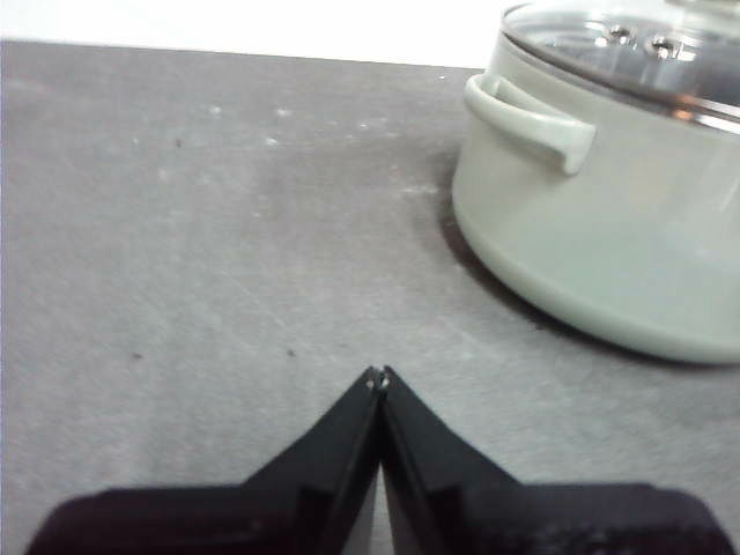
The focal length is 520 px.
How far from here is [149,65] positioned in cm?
58.4

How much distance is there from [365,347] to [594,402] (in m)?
0.121

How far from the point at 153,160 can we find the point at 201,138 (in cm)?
5.6

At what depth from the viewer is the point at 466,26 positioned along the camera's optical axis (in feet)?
2.358

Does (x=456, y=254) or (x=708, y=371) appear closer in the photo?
(x=708, y=371)

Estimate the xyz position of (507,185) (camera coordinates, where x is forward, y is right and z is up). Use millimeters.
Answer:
(287, 70, 51)

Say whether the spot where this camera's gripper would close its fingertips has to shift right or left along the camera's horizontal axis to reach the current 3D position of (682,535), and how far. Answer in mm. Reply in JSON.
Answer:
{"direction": "right", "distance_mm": 30}

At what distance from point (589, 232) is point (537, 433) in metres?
0.101

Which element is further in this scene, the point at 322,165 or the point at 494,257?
the point at 322,165

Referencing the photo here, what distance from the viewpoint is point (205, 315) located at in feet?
0.933

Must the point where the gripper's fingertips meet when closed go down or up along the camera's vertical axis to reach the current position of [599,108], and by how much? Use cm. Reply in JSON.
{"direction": "up", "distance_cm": 10.2}

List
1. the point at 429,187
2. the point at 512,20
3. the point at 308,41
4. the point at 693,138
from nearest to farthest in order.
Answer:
the point at 693,138 < the point at 512,20 < the point at 429,187 < the point at 308,41

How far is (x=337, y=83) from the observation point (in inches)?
24.31

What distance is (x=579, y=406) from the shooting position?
0.878 ft

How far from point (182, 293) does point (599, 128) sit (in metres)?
0.230

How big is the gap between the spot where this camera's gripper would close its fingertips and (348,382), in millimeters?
131

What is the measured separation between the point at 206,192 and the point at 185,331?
0.477ft

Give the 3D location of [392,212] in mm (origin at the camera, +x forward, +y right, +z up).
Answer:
(398, 11, 50)

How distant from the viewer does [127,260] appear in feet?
1.020

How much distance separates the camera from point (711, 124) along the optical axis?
21.3cm

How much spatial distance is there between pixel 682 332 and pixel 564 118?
122 mm

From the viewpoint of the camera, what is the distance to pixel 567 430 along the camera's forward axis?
254 mm

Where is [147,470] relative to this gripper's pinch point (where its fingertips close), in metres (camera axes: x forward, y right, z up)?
(0.079, -0.093, -0.050)

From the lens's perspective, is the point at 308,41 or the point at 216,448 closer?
the point at 216,448

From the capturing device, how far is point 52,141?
1.362ft

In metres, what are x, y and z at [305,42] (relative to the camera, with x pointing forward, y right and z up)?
(0.683, -0.094, 0.306)

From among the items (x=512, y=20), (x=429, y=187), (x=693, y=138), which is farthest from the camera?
(x=429, y=187)
